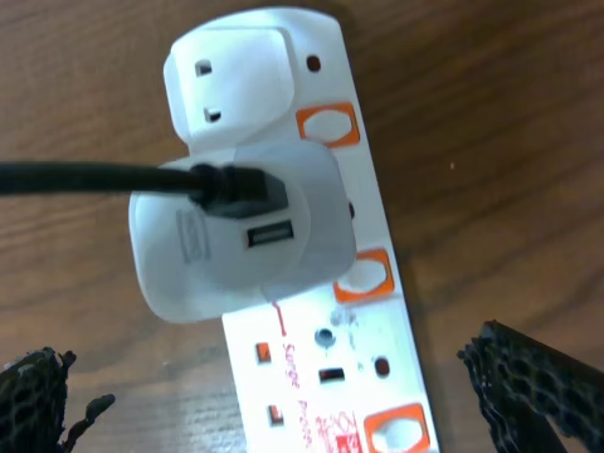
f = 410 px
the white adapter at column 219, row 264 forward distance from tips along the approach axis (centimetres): 3.0
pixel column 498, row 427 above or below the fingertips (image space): below
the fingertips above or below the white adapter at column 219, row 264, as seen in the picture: below
